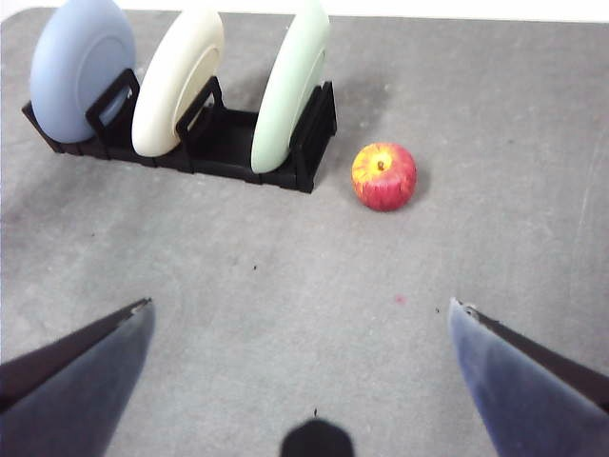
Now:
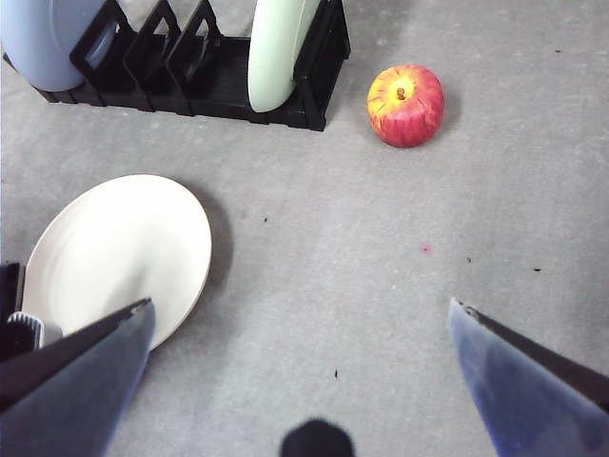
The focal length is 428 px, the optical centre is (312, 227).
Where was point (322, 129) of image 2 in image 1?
[310, 192]
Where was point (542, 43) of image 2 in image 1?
[497, 134]
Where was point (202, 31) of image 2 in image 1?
[208, 103]
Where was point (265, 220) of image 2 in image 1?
[255, 268]
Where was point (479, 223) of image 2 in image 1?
[446, 279]
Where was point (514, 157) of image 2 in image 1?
[475, 225]
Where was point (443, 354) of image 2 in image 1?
[415, 395]
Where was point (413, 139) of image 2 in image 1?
[390, 204]
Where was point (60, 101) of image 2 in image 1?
[66, 152]
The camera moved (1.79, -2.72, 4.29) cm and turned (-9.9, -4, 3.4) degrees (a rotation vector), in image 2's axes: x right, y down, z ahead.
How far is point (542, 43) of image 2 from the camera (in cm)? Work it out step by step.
In image 1: (497, 134)
Lens distortion: small
Without the rotation = (497, 134) rotated by (9.9, 4, -3.4) degrees = (537, 35)
Disparity in y = 35 − 43 = -8 px, too small to triangulate
Estimated depth ≈ 44.9 cm
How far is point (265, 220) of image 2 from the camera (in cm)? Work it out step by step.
In image 1: (255, 268)
Lens distortion: small
Without the rotation = (255, 268) rotated by (9.9, 4, -3.4) degrees = (286, 196)
Disparity in y = 196 − 220 = -24 px
Pixels from centre = 196 − 227 = -31 px
Depth = (focal length × move down − pixels from centre × move ahead) / disparity = (428 × (-2.72) − (-31) × 4.29) / (-24) = (-1164.16 − (-132.99)) / (-24) = -1031.17 / (-24) = 43.0 cm
